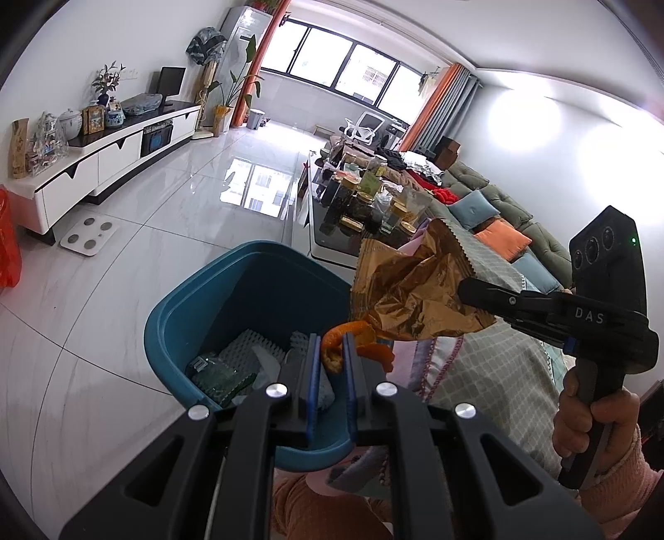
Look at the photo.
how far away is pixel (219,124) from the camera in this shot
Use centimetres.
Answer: 232.8
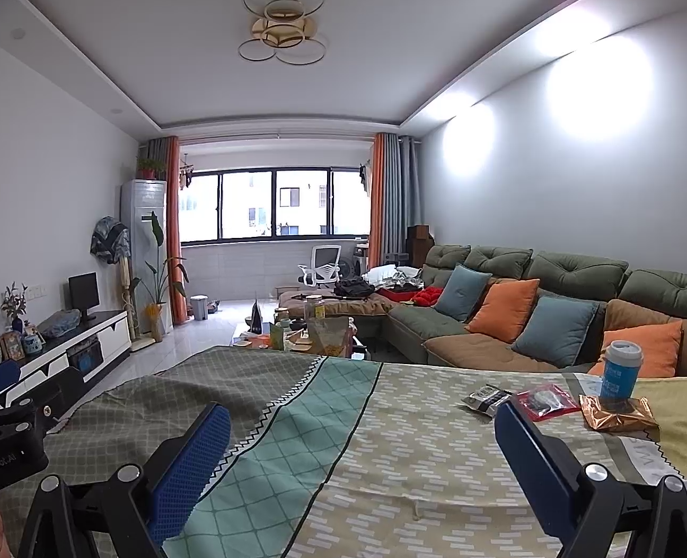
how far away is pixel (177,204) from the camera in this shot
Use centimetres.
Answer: 343.8
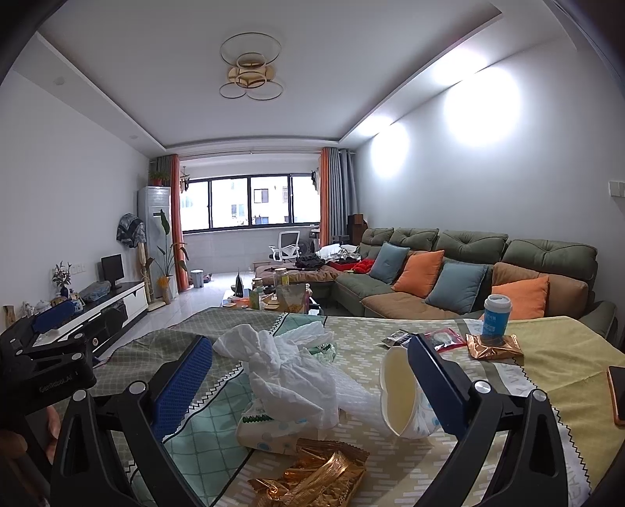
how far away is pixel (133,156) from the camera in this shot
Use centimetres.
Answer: 251.1
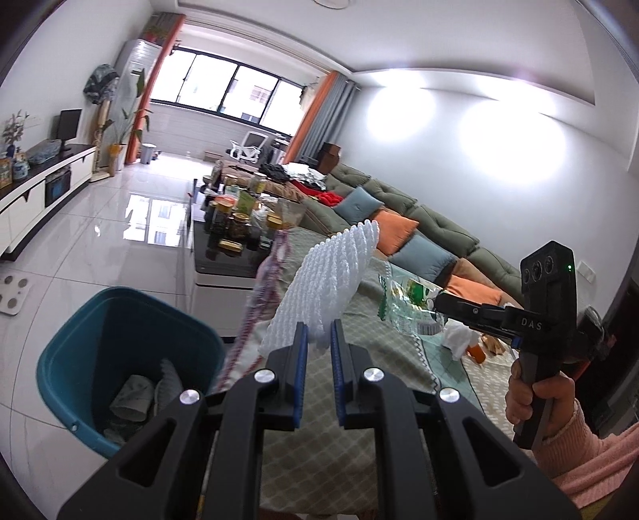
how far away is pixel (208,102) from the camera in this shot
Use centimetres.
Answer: 336.7
